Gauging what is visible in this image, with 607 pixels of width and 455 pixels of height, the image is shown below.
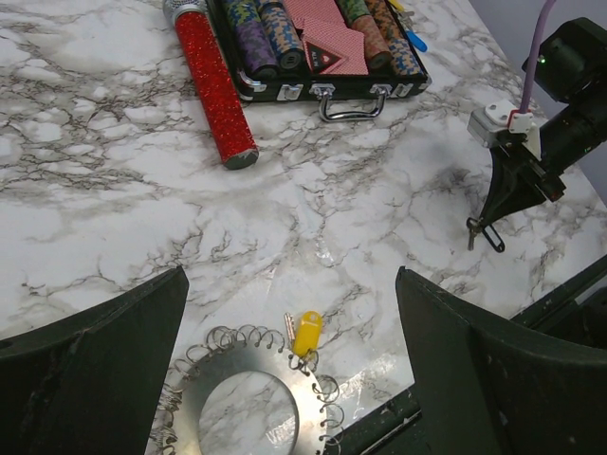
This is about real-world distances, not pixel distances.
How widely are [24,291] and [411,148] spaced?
47.2 cm

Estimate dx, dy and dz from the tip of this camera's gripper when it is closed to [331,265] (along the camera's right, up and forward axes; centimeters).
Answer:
(3.4, -1.8, 25.5)

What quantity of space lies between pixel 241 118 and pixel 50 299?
242 millimetres

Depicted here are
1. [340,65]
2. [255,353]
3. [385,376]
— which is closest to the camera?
[255,353]

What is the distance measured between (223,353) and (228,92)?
0.875 feet

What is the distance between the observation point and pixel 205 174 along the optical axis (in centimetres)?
38.8

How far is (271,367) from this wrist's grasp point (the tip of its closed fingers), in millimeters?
214

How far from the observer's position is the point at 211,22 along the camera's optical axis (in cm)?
45.4

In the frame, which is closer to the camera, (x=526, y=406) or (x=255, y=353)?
(x=526, y=406)

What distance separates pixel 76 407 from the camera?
0.08 meters

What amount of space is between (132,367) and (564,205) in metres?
0.72

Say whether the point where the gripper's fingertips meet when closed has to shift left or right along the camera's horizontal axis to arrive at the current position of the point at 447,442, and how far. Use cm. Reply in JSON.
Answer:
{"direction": "right", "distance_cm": 4.4}

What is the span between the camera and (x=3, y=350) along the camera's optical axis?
0.07 metres

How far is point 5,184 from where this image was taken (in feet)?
1.03

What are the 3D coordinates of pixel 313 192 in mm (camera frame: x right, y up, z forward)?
(9, 45, 432)

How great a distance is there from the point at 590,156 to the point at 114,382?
87.8 centimetres

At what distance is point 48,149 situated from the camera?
13.28 inches

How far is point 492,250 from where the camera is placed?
20.15 inches

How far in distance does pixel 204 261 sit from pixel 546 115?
74.5 centimetres

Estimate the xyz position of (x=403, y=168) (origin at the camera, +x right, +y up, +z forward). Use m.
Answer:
(0.133, 0.087, 0.506)

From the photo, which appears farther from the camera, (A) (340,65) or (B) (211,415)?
(A) (340,65)

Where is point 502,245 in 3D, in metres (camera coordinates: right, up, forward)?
(0.275, -0.018, 0.518)

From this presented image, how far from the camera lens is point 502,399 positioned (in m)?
0.07

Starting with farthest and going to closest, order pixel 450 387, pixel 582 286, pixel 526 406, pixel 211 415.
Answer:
pixel 582 286, pixel 211 415, pixel 450 387, pixel 526 406

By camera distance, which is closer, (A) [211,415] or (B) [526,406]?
(B) [526,406]

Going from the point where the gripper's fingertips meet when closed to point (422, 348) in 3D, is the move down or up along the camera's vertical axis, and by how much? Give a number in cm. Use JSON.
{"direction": "down", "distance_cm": 1.9}

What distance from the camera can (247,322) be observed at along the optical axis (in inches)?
13.62
